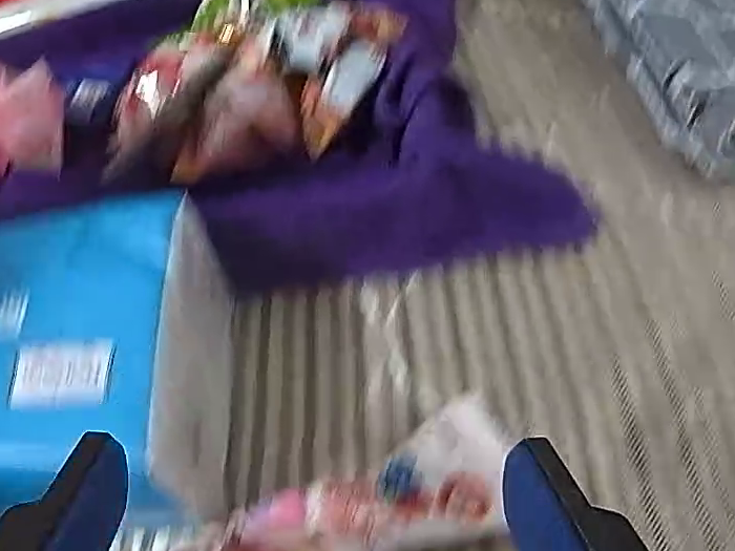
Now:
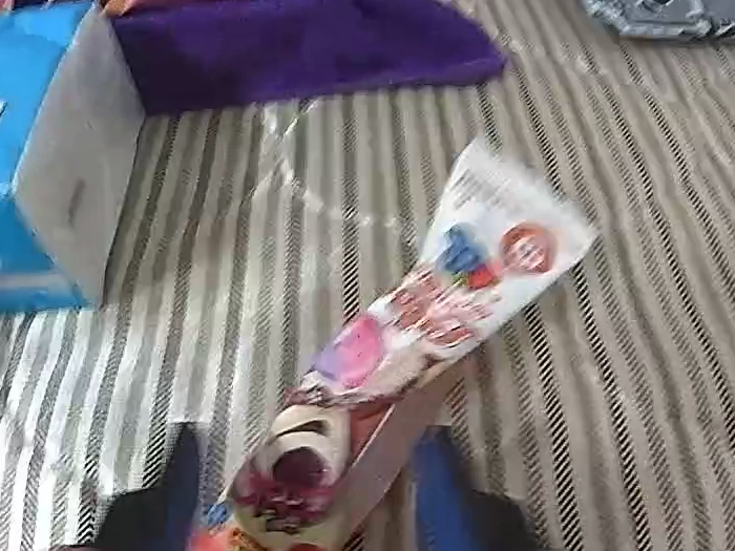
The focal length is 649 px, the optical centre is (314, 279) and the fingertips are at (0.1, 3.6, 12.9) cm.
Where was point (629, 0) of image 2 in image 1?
[711, 137]
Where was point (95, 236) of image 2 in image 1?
[214, 459]
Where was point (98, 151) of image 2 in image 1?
[205, 369]
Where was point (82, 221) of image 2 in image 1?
[204, 455]
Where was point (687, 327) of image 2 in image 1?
out of view
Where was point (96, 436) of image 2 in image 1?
out of view
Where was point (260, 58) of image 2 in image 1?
[353, 238]
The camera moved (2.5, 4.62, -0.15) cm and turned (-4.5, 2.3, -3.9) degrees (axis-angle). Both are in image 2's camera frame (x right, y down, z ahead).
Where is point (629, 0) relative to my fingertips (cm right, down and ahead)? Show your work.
Same point in image 1: (711, 137)
Lens distortion: too large to triangulate
Depth ≈ 21.2 cm
Right of the camera ≈ 12.2 cm
Down from the camera ≈ -10.8 cm
From the fingertips = (right, down, depth) - fingertips = (12.2, -10.8, 21.2) - (0.1, 3.6, 12.9) = (12.1, -14.4, 8.3) cm
Between the fingers? no
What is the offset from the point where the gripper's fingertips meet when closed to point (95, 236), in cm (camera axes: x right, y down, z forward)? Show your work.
Same point in image 1: (214, 459)
Lens distortion: small
With the camera's turn undone = (214, 459) rotated by (4.5, -2.3, 3.9) degrees = (179, 398)
Disparity in y = 398 - 236 = 162 px
Pixels from centre = 398 - 279 = 119 px
Depth = (focal length × move down - pixels from centre × move ahead) / disparity = (649 × 4.62 - 119 × (-0.15)) / 162 = (2998.38 - (-17.85)) / 162 = 3016.23 / 162 = 18.6 cm
Right of the camera ≈ -6.6 cm
Down from the camera ≈ -1.3 cm
From the fingertips = (right, down, depth) - fingertips = (-6.6, -1.3, 18.6) - (0.1, 3.6, 12.9) = (-6.7, -4.9, 5.7) cm
Between the fingers? no
